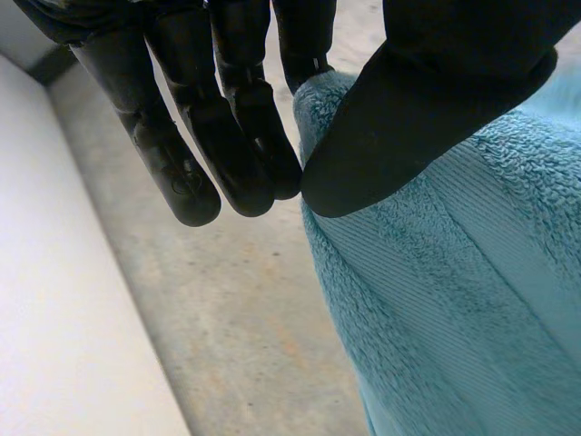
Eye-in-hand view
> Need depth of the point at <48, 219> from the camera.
about 0.674 m
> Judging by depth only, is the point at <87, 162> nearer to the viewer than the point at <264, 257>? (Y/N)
N
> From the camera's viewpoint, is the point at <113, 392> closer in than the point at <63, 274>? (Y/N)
Y
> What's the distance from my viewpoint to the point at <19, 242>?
about 0.562 m
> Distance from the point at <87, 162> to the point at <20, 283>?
about 0.547 m
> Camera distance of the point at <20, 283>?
about 0.504 m
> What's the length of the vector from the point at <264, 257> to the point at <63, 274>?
about 0.345 m
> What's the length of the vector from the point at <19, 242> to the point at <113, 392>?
about 0.282 m
